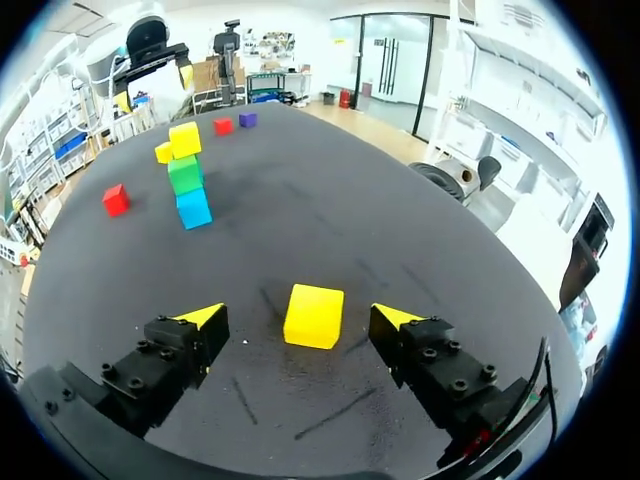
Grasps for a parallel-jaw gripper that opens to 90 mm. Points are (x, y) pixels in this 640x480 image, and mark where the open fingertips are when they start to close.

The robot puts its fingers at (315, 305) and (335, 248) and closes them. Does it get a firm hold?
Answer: No

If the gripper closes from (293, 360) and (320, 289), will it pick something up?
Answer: Yes

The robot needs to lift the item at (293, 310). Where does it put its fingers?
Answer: [[272, 316], [351, 329]]

